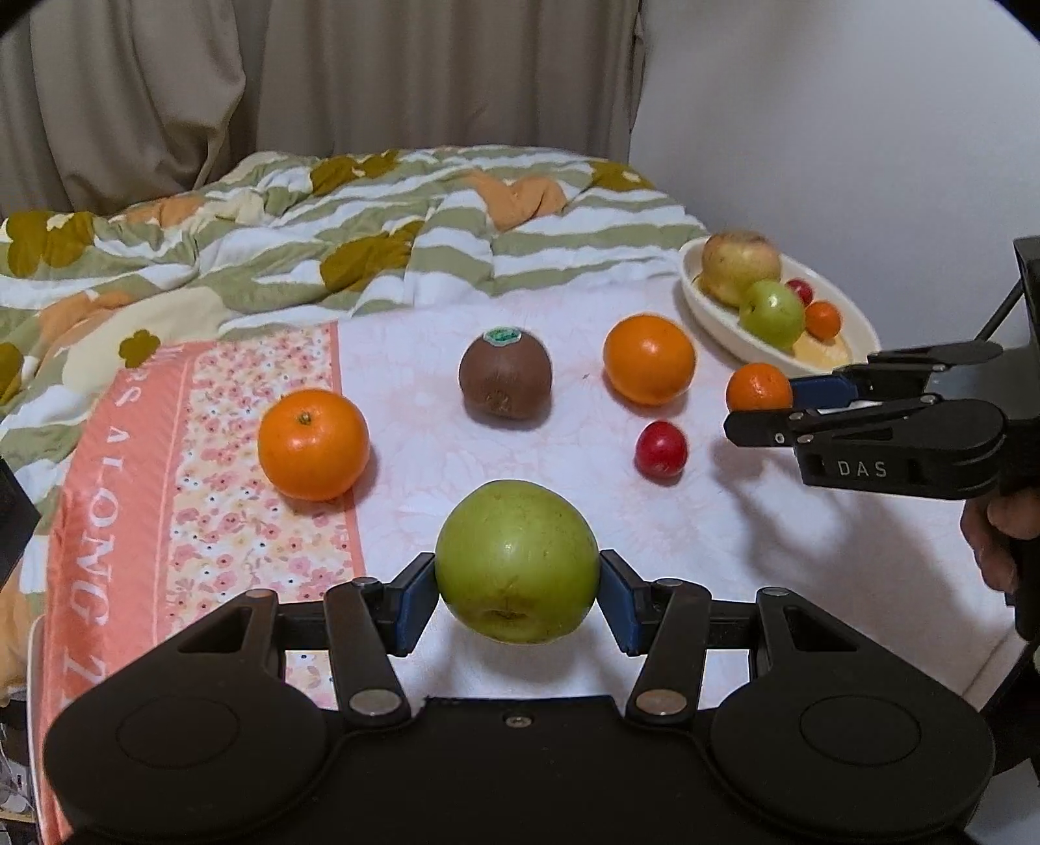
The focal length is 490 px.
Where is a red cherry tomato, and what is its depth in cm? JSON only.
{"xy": [662, 450], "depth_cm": 25.1}
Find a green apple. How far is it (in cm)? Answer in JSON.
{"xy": [518, 556], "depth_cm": 12.5}
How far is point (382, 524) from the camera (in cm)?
23.2
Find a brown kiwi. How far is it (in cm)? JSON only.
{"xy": [507, 368], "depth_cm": 25.9}
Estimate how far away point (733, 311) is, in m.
0.375
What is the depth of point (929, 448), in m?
0.116
